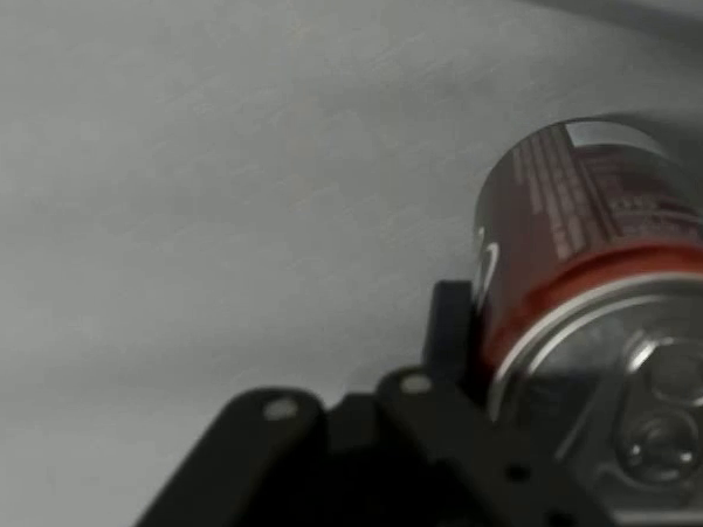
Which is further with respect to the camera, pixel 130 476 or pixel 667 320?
pixel 130 476

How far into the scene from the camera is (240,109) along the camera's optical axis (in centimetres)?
23.8

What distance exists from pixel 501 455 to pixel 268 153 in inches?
6.26

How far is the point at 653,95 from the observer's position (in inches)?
8.40

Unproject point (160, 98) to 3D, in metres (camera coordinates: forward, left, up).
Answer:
(0.242, 0.051, 0.045)

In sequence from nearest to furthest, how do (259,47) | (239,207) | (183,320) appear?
(259,47), (239,207), (183,320)

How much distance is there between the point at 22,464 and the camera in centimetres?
31.9

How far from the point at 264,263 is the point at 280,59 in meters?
0.063

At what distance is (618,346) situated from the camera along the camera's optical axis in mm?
114

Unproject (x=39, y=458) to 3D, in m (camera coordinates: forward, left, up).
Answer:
(0.317, 0.107, -0.068)

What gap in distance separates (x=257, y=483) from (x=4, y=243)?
0.645 ft

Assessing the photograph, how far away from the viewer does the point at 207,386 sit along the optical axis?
0.287 metres

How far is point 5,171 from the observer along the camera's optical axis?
0.860 ft

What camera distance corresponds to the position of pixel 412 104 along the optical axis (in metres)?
0.228

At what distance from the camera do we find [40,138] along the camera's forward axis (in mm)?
255

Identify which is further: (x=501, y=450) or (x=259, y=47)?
(x=259, y=47)

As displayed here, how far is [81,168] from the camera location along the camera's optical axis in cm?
25.7

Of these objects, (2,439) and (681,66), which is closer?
(681,66)

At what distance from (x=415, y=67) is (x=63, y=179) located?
109 mm

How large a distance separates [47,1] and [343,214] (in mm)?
95

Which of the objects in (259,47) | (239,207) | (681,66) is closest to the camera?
(681,66)

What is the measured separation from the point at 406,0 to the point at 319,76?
0.031 m

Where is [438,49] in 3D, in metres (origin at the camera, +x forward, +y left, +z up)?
(0.219, -0.022, 0.055)
